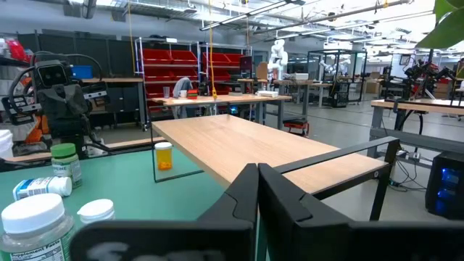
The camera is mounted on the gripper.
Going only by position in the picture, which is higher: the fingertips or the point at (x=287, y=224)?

the fingertips

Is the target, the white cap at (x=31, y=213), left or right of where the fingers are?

left

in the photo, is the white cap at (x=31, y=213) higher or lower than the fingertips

lower

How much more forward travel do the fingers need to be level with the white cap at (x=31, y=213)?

~9.6cm

